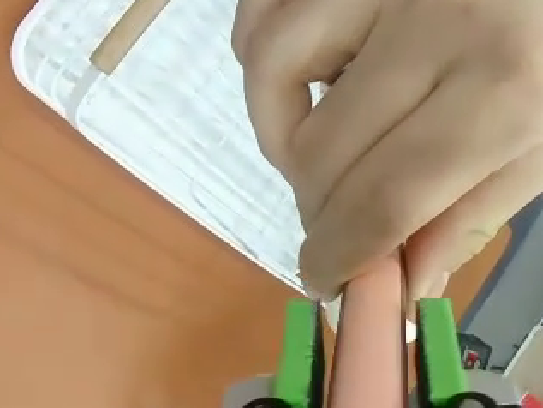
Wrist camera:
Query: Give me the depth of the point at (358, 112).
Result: Somewhere near 16.8 cm.
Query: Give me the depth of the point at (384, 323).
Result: Somewhere near 14.0 cm.
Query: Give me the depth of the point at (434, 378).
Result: Somewhere near 11.4 cm.
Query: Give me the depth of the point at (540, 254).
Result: Somewhere near 389.8 cm.
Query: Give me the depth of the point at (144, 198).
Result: Somewhere near 52.3 cm.
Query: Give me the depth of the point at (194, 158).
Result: Somewhere near 54.0 cm.
